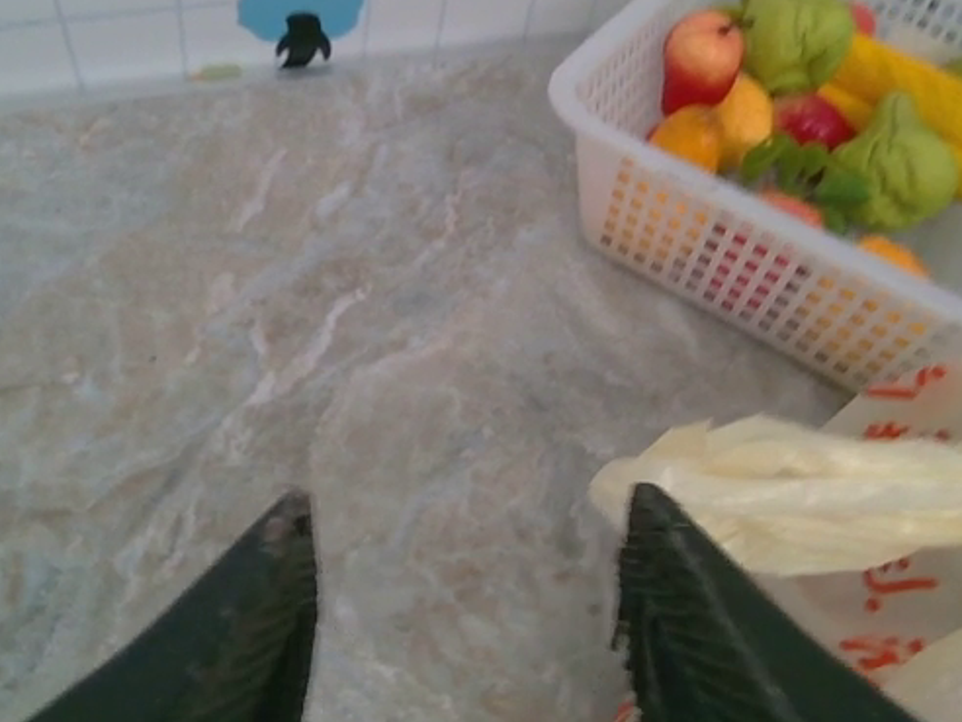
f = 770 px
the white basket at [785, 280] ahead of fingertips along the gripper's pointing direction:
24.5 cm
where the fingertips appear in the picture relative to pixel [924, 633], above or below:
above
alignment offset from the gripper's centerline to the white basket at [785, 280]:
right: 15.0 cm and down: 9.9 cm
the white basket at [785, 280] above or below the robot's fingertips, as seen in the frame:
above
